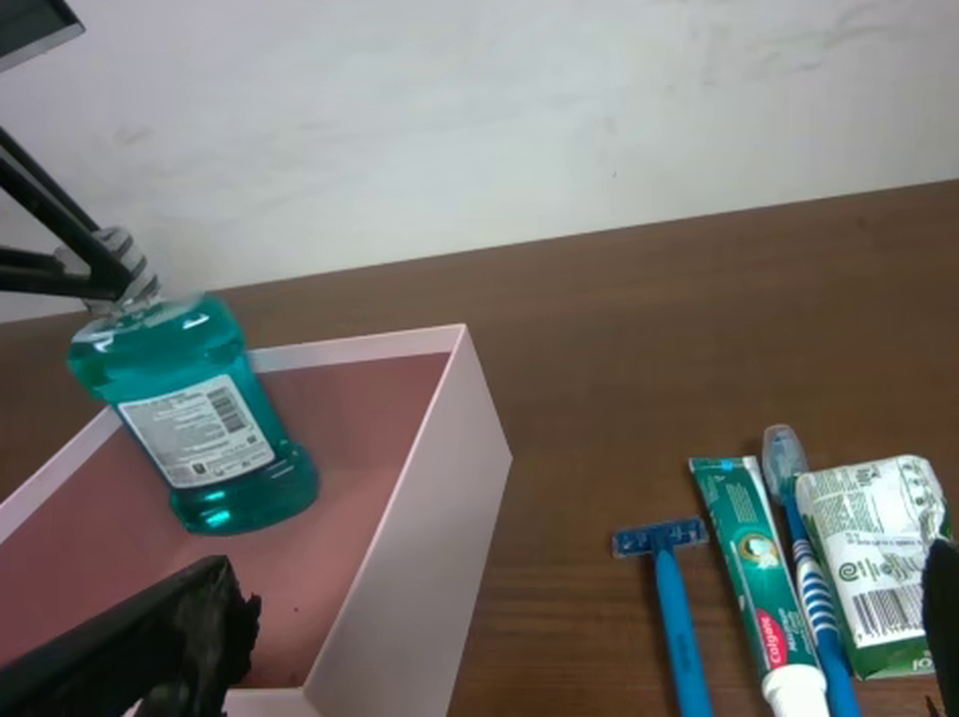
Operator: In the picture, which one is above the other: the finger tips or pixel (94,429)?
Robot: pixel (94,429)
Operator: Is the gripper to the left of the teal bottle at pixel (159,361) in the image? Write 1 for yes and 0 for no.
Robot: 0
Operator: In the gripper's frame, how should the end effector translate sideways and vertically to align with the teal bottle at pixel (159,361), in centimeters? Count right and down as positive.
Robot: -17.8, 5.5
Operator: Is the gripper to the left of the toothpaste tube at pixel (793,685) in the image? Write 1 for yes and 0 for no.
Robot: 1
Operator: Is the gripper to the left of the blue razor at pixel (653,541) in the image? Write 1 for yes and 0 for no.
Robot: 1
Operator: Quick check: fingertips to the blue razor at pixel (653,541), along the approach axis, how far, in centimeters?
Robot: 16.2
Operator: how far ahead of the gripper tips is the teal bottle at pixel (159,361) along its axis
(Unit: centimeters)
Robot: 19.0
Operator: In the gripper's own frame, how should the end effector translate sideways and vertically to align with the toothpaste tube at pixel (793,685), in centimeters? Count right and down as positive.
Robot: 7.9, 12.3
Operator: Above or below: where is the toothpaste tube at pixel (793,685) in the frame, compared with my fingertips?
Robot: below
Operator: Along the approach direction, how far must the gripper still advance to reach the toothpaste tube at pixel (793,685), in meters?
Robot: 0.082
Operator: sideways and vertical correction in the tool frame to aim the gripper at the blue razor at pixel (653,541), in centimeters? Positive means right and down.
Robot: 4.3, 13.0
